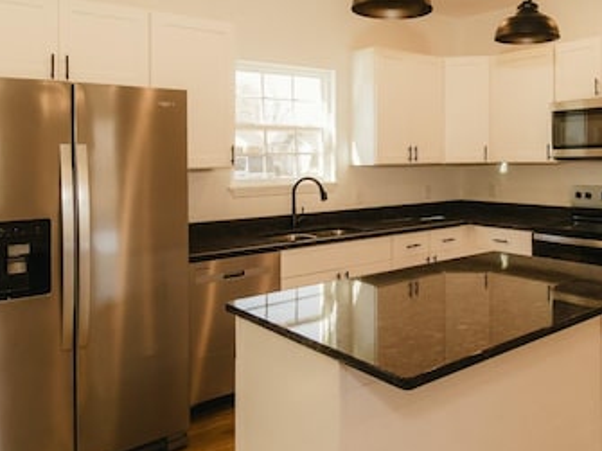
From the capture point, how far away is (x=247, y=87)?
4.53 metres

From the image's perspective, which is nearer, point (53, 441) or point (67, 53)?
point (53, 441)

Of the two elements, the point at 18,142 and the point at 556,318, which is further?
the point at 18,142

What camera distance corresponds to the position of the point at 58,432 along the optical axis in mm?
2847

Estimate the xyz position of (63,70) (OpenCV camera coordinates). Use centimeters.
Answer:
(-115, -75, 335)

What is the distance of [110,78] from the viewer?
348cm

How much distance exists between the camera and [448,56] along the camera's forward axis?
5.54 metres

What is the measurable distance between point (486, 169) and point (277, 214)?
208 cm

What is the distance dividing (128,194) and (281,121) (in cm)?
190

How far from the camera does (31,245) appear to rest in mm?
2778

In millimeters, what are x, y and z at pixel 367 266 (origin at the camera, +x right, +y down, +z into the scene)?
(460, 284, 4298)

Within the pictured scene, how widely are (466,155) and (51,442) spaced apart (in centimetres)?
362

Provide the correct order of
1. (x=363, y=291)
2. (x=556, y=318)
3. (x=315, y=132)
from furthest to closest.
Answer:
(x=315, y=132)
(x=363, y=291)
(x=556, y=318)

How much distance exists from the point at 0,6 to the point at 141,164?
3.27ft

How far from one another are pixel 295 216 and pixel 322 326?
9.05ft

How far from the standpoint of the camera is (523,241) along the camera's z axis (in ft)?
14.8

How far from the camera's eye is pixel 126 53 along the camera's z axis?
3520 millimetres

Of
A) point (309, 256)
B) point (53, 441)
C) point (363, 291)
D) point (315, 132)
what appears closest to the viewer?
point (363, 291)

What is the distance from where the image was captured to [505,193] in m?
5.36

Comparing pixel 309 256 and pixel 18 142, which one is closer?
pixel 18 142

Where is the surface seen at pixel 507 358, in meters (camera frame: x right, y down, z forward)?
(0.73, 0.47, 2.15)

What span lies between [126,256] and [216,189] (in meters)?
1.35

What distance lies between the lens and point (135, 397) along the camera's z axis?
3.06 m
